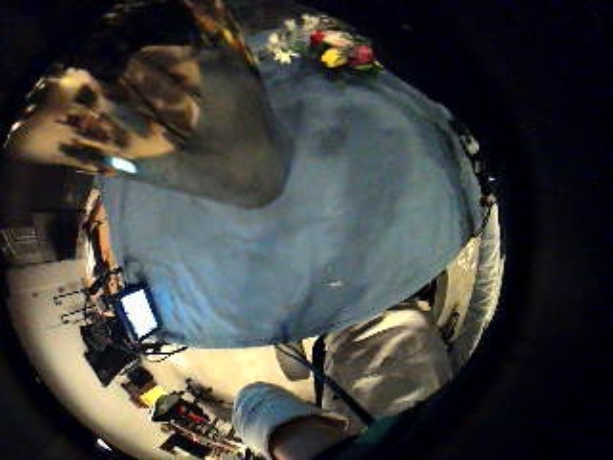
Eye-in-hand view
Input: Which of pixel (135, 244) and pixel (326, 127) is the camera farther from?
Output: pixel (135, 244)
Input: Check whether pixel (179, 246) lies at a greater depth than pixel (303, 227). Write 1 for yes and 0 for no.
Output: 1
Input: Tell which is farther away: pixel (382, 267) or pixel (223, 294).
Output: pixel (223, 294)
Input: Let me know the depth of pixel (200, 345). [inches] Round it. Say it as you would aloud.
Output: eleven inches
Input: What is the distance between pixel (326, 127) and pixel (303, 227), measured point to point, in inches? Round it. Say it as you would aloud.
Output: seven inches
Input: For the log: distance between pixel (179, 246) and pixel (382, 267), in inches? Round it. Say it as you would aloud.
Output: fourteen inches
